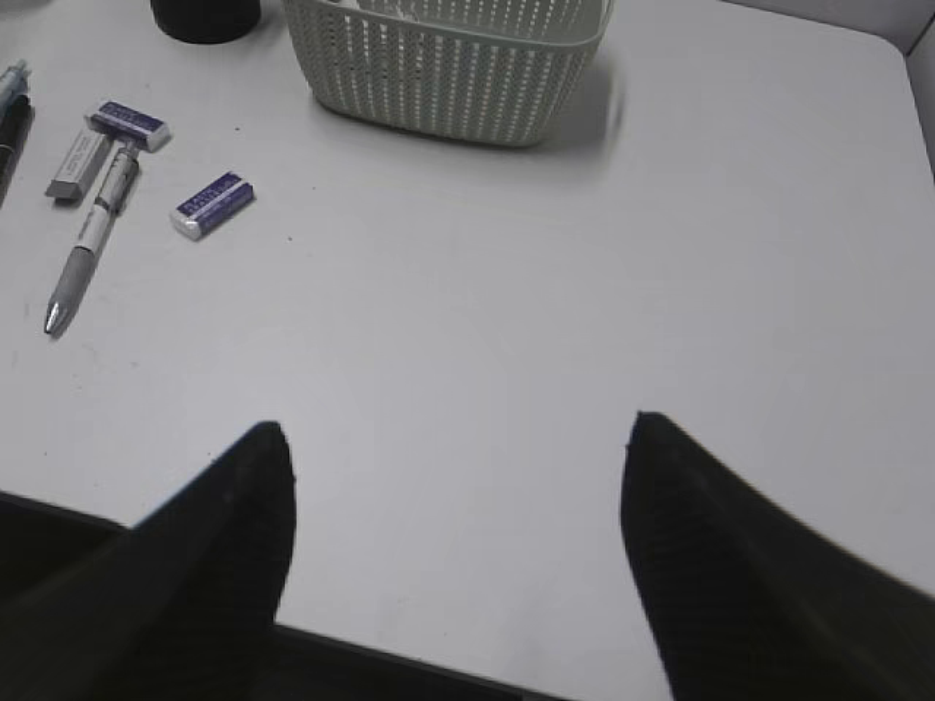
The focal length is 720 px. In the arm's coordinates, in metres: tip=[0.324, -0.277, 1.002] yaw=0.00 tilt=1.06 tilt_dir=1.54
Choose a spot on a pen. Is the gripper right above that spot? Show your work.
Pen: at (88, 249)
Spot straight below the gripper: (426, 699)
Gap right in the picture: about -0.192 m
Gap up in the picture: about 0.225 m
Picture right, in the arm's axes = (cos(yaw), sin(yaw)) = (cos(0.00), sin(0.00)) = (1.000, 0.000)
Picture up, in the arm's axes = (-sin(yaw), cos(yaw)) = (0.000, 1.000)
Move = gap right * picture right + gap up * picture up = -0.192 * (1.000, 0.000) + 0.225 * (0.000, 1.000) = (-0.192, 0.225) m
Goal = tip + move = (0.324, -0.277) + (-0.192, 0.225) = (0.132, -0.052) m
Length of the move = sqrt((-0.192)^2 + 0.225^2) = 0.296 m
Lined up (within 0.02 m)? 0.296 >= 0.02, so no
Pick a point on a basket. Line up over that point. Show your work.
Basket: at (455, 66)
Spot straight below the gripper: (426, 699)
Gap right in the picture: about 0.011 m
Gap up in the picture: about 0.332 m
Picture right, in the arm's axes = (cos(yaw), sin(yaw)) = (cos(0.00), sin(0.00)) = (1.000, 0.000)
Picture up, in the arm's axes = (-sin(yaw), cos(yaw)) = (0.000, 1.000)
Move = gap right * picture right + gap up * picture up = 0.011 * (1.000, 0.000) + 0.332 * (0.000, 1.000) = (0.011, 0.332) m
Goal = tip + move = (0.324, -0.277) + (0.011, 0.332) = (0.335, 0.055) m
Length of the move = sqrt(0.011^2 + 0.332^2) = 0.332 m
Lined up before the move (within 0.02 m)? 0.332 >= 0.02, so no
